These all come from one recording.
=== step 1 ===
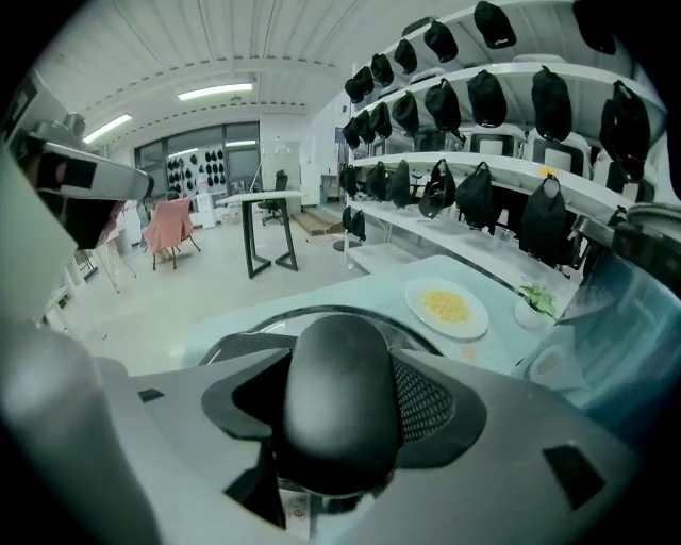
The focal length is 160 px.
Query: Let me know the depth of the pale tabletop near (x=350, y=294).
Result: 0.28 metres.
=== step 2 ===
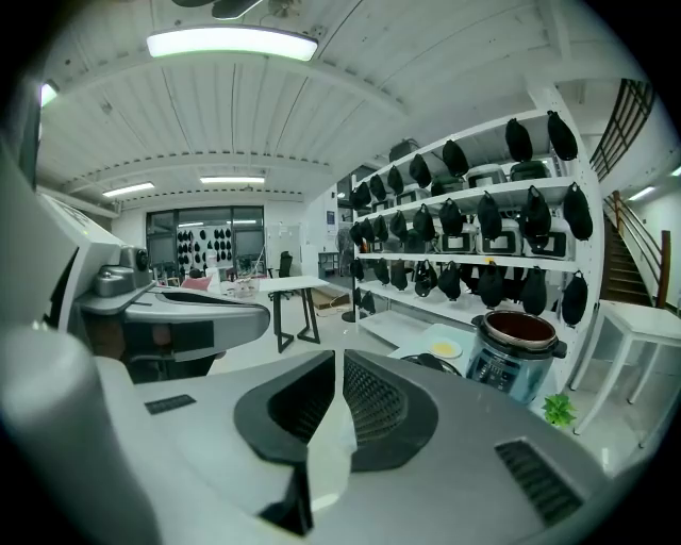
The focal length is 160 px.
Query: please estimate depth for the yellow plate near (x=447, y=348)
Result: 0.57 metres.
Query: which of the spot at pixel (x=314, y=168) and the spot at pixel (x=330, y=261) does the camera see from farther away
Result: The spot at pixel (x=330, y=261).
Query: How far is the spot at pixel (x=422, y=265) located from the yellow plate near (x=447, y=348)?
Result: 0.72 metres.
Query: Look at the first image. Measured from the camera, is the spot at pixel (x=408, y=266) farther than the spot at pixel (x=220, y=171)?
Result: Nope.
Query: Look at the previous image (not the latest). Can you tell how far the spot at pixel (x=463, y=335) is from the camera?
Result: 0.19 metres.
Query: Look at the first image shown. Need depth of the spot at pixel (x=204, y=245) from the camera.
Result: 2.25 metres.
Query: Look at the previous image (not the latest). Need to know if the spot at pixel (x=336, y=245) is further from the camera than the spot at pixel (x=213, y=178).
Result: Nope.
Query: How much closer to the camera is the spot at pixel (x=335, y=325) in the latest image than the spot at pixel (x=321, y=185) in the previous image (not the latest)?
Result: 1.63 metres.
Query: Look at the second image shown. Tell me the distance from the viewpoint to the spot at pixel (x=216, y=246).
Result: 3.82 metres.
